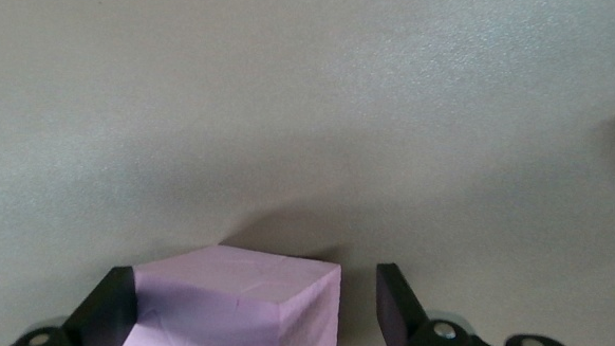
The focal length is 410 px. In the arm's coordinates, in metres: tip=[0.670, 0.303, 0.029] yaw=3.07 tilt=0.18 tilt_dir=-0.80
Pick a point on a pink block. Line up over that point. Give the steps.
Pink block: pixel (235, 310)
Spot straight below the gripper: (257, 270)
Offset right in the picture ≈ 0.000 m
Offset up in the picture ≈ 0.000 m
Picture right, in the arm's axes = (cos(yaw), sin(yaw)) = (cos(3.07), sin(3.07)) = (-0.997, 0.072)
Picture up, in the arm's axes = (-sin(yaw), cos(yaw)) = (-0.072, -0.997)
Move = offset right · picture right + offset up · picture up = 0.000 · (-0.997, 0.072) + 0.000 · (-0.072, -0.997) = (0.000, 0.000) m
Target = tip + move = (0.670, 0.303) + (0.000, 0.000) = (0.670, 0.303) m
Length of the move = √(0.000² + 0.000²) = 0.000 m
Lined up before the move (within 0.02 m)? 0.000 < 0.02, so yes
